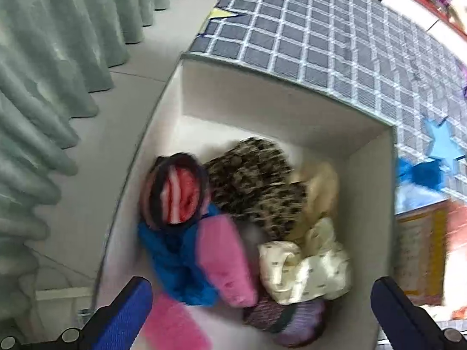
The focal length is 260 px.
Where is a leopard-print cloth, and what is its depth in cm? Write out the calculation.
Position in the image: (247, 178)
Edges: (230, 149), (286, 236)
Apparent size = √((286 - 230)² + (236 - 149)²) = 103 px
True size ≈ 9.1 cm
Depth = focal length × true size / apparent size = 260 × 9.1 / 103 = 23.0 cm
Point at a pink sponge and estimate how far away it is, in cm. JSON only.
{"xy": [169, 330], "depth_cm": 20.2}
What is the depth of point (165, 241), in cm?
19.3
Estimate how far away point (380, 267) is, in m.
0.186
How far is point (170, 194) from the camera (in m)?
0.182
